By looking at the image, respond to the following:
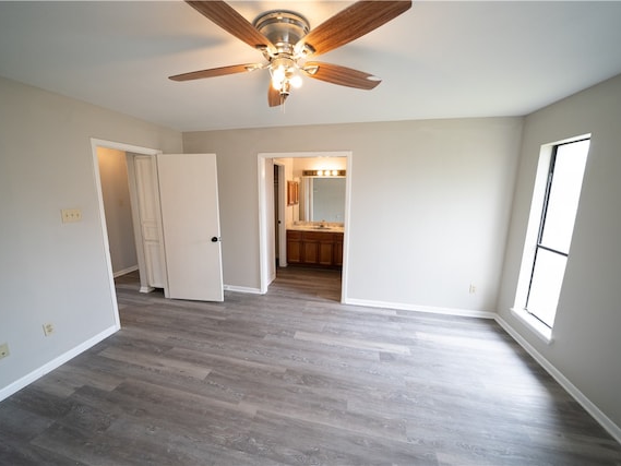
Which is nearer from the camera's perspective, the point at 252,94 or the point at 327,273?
the point at 252,94

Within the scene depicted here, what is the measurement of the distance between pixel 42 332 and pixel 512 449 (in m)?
3.57

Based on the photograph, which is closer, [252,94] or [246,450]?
[246,450]

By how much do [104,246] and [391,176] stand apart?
10.8 ft

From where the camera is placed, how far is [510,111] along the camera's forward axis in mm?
2507

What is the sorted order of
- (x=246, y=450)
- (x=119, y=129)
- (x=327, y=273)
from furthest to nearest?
(x=327, y=273)
(x=119, y=129)
(x=246, y=450)

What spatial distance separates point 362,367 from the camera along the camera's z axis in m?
2.17

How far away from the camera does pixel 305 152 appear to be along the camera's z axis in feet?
10.2

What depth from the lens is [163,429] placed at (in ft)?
5.08

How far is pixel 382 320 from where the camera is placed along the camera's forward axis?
2.94 metres

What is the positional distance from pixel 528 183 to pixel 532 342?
61.5 inches

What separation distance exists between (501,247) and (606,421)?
1654 millimetres

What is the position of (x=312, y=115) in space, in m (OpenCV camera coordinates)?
(0.02, -1.31, 2.66)

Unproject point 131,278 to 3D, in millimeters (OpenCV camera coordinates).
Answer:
(-3131, 798, 4072)

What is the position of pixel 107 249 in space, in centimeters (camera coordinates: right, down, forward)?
(-214, 17, 245)

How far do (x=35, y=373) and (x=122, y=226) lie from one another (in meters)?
3.01

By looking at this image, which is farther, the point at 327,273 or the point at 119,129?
the point at 327,273

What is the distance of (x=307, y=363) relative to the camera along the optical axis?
2186 mm

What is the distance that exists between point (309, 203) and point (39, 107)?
4.02m

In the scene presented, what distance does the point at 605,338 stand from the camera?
170 cm

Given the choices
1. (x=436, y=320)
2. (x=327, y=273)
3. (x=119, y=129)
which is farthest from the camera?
(x=327, y=273)

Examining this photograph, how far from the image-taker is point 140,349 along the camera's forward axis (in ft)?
7.55

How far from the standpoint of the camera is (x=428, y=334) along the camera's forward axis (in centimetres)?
267
